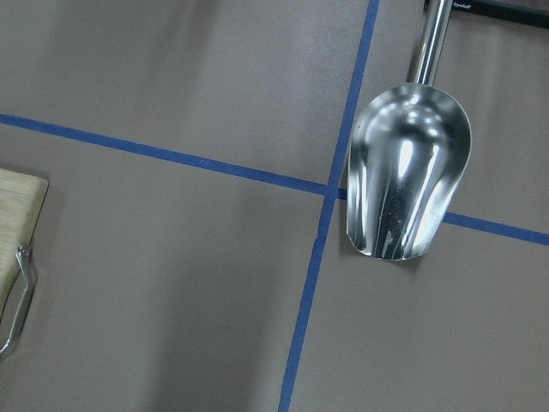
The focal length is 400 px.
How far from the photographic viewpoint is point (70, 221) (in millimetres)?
363

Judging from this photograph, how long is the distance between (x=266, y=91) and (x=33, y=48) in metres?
0.23

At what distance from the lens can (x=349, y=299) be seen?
13.54 inches

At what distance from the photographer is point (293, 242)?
352 mm

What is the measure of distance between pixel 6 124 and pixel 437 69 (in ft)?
1.35

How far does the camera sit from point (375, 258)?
13.68 inches

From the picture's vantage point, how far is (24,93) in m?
0.38

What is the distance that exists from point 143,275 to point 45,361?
113mm

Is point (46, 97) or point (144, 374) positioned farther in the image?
point (46, 97)

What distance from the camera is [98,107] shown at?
1.239 ft

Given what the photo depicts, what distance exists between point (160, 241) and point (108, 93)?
0.15 m

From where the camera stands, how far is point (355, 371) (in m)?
0.34

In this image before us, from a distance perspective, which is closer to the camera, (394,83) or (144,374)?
(144,374)

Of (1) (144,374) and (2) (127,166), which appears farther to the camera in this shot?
(2) (127,166)

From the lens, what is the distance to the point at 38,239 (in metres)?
0.36

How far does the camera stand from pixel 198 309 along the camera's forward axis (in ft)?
1.14

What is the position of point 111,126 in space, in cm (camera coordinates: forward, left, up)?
(37.5, 15.5, 7.4)

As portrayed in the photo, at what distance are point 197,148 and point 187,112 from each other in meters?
0.04

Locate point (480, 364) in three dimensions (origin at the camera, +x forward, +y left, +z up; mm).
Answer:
(332, -172, -134)

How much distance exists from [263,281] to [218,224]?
6.5cm

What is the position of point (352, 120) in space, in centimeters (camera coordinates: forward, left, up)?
(36.5, -7.1, 7.7)
